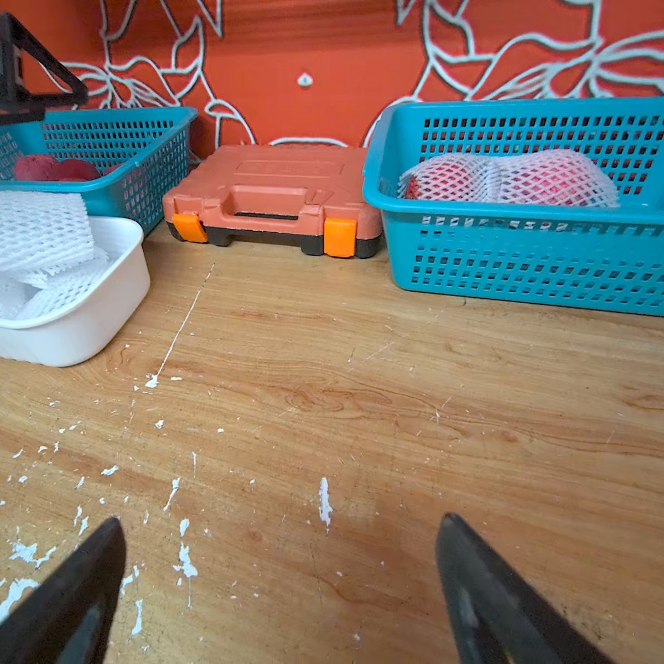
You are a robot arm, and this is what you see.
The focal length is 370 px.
- The orange case at (x=268, y=201) is the goal: which vertical direction on screen gets the white tub at (x=84, y=339) there?
- Up.
- Toward the orange case at (x=268, y=201): must the white tub at (x=84, y=339) shift left or right in the frame?
- Right.
